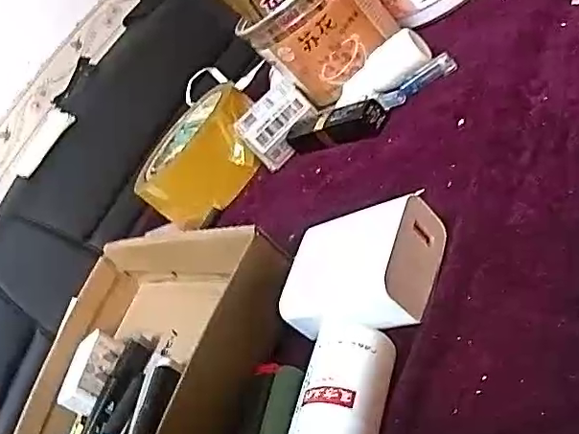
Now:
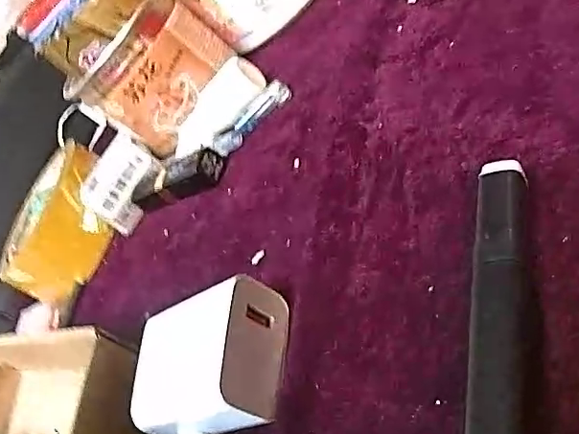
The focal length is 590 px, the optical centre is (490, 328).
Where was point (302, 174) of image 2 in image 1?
[465, 131]
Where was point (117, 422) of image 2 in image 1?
[257, 315]
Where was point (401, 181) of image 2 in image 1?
[562, 141]
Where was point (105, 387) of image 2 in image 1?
[250, 285]
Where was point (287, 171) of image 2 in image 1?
[450, 127]
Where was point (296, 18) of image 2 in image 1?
[462, 5]
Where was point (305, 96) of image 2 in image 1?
[471, 68]
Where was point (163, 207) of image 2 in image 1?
[317, 150]
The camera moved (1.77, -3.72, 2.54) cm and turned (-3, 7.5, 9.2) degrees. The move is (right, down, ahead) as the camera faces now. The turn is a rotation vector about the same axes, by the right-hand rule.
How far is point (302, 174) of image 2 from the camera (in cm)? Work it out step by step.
Match in image 1: (465, 131)
Lens distortion: too large to triangulate
Depth ~ 23.4 cm
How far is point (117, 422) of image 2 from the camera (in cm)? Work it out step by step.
Match in image 1: (257, 315)
Lens distortion: too large to triangulate
Depth ~ 19.8 cm
